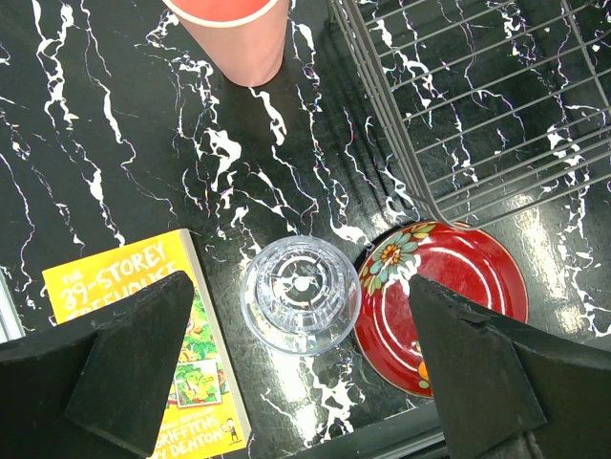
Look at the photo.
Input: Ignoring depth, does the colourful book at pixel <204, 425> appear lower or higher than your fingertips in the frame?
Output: In the frame, the colourful book at pixel <204, 425> appears lower than the fingertips.
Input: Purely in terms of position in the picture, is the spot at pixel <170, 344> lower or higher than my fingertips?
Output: The spot at pixel <170, 344> is lower in the picture.
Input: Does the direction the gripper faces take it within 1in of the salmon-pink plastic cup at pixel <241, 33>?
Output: no
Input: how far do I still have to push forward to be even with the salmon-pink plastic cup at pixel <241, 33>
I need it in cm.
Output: About 16.4cm along the axis.
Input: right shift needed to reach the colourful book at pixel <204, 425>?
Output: no
